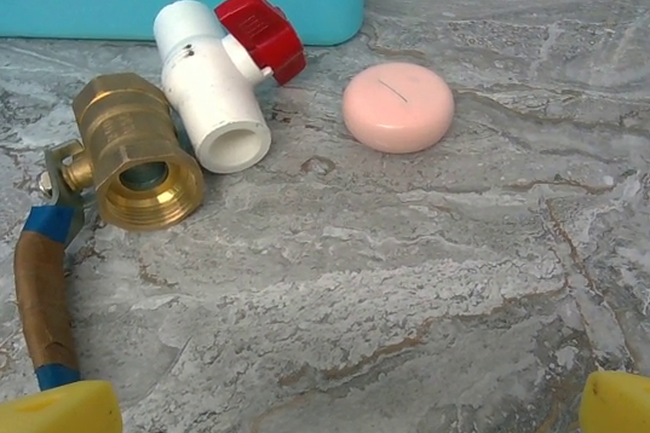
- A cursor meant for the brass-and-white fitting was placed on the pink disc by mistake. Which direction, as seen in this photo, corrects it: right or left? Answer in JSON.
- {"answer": "left"}
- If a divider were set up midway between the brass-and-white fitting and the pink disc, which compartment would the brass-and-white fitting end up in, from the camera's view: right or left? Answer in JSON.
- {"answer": "left"}
